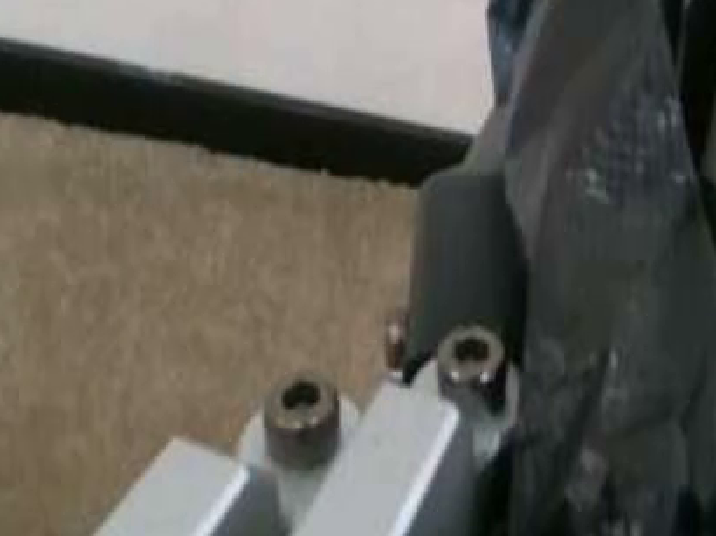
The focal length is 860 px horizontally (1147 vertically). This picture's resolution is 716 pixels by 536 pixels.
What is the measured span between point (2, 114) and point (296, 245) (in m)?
0.232

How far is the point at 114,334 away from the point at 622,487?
1.868 feet

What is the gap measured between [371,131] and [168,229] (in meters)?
0.172

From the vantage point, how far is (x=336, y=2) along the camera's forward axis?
2.074ft

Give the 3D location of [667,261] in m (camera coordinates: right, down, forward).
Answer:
(0.035, 0.000, 0.092)

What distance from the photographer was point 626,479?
84mm

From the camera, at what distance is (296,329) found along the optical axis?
65.8cm

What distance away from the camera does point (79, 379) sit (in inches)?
23.56

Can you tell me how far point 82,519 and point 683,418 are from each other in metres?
0.522

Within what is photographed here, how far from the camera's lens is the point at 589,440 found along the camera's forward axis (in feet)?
0.284

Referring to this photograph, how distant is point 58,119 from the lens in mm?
688

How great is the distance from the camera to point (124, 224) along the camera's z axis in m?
0.661

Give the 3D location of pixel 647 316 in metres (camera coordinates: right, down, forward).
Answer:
(0.031, 0.004, 0.090)

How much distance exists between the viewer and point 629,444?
0.280ft

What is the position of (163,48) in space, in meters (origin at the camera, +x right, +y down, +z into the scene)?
(-0.144, -0.126, 0.659)

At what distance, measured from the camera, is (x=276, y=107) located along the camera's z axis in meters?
0.695
